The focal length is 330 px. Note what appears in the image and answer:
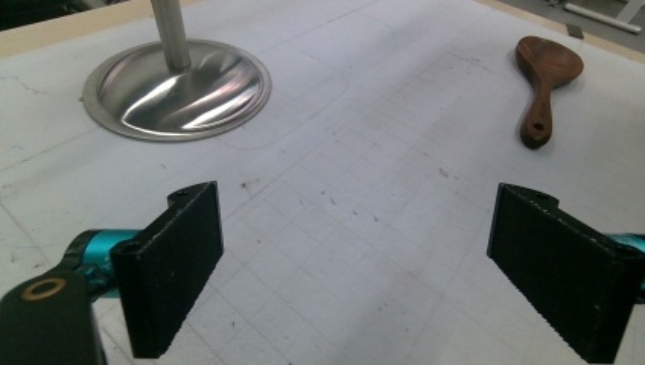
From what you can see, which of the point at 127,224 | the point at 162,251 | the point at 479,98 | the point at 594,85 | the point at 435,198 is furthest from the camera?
the point at 594,85

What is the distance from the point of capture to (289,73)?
31.1 cm

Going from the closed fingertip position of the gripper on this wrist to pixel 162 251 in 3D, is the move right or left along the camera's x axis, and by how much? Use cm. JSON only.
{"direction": "left", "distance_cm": 4.4}

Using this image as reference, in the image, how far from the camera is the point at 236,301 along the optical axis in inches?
6.61

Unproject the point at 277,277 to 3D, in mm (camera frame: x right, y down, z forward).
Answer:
(-24, 52, 180)

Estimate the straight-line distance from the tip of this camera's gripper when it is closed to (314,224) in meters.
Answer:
0.096

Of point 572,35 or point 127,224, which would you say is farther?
point 572,35

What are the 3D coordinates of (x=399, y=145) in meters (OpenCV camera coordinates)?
(0.062, -0.029, 0.263)

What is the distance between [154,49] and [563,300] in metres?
0.339

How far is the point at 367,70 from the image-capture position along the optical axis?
330mm

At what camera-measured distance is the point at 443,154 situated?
26.2 centimetres

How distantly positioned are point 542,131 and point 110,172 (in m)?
0.332

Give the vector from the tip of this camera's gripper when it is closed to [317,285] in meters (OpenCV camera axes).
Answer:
(-0.013, 0.050, 0.067)

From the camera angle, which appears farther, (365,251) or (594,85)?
(594,85)

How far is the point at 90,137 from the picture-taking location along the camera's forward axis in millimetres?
230

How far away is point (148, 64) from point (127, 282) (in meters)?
0.273

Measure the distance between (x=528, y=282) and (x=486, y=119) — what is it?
256 mm

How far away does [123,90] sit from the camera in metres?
0.258

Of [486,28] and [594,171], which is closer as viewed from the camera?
[594,171]

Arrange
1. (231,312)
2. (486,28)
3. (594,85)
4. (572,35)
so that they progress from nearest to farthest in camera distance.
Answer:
(231,312)
(594,85)
(486,28)
(572,35)

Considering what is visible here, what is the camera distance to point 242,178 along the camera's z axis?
0.222 meters

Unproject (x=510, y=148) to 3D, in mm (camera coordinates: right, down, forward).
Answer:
(159, -28, 277)

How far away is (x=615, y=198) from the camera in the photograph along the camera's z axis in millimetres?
252

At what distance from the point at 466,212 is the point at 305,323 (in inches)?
5.24

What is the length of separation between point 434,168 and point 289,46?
0.201 m

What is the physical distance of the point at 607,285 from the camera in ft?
0.192

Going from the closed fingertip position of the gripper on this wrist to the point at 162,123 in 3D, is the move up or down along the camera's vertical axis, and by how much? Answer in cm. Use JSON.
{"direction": "up", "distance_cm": 4.9}
